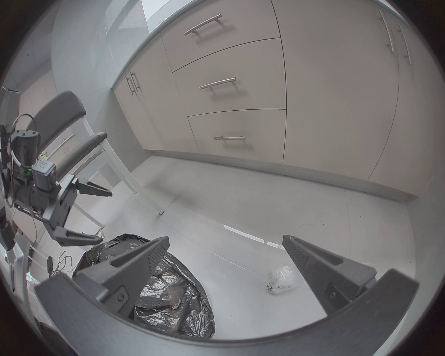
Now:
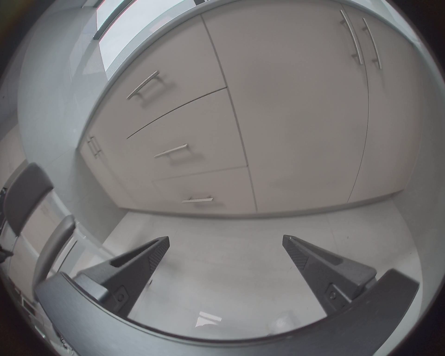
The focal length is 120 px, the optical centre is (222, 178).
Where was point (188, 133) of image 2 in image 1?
[237, 69]
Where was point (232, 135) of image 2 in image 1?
[278, 76]
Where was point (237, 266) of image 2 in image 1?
[251, 210]
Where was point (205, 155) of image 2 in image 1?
[248, 92]
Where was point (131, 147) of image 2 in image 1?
[175, 81]
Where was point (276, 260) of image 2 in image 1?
[290, 214]
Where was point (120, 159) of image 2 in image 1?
[160, 94]
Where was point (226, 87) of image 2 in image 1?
[280, 37]
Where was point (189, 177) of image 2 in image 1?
[227, 114]
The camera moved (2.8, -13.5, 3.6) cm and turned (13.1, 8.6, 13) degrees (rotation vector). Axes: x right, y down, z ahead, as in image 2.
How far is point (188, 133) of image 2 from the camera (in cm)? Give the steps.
In image 1: (237, 69)
Lens distortion: too large to triangulate
Depth ≈ 33.6 cm
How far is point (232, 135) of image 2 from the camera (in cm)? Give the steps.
In image 1: (278, 76)
Lens distortion: too large to triangulate
Depth ≈ 30.9 cm
